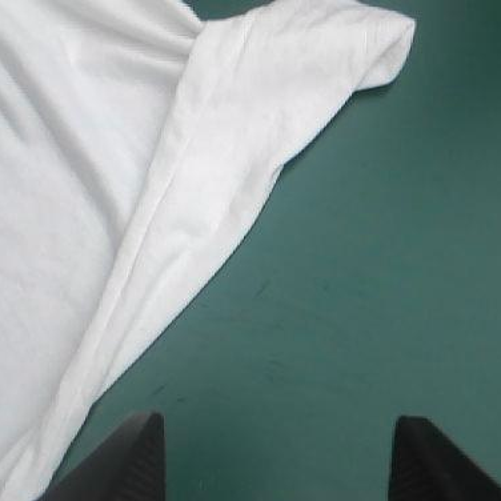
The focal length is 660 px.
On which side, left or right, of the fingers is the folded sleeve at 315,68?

Right.

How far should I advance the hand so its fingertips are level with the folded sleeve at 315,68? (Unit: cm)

34.5 centimeters.

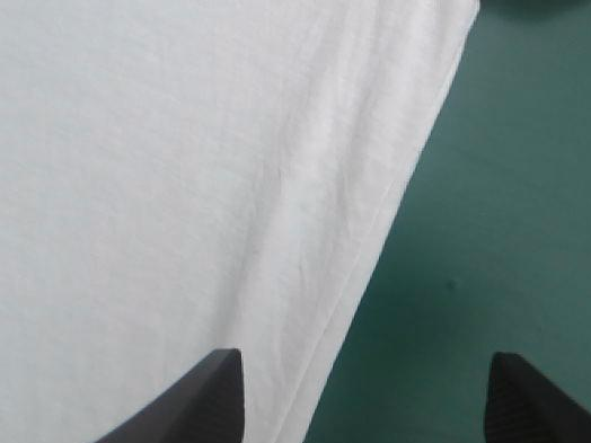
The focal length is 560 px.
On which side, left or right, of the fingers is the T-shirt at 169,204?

Left.

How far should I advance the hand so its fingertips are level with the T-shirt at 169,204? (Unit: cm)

10.6 centimeters.

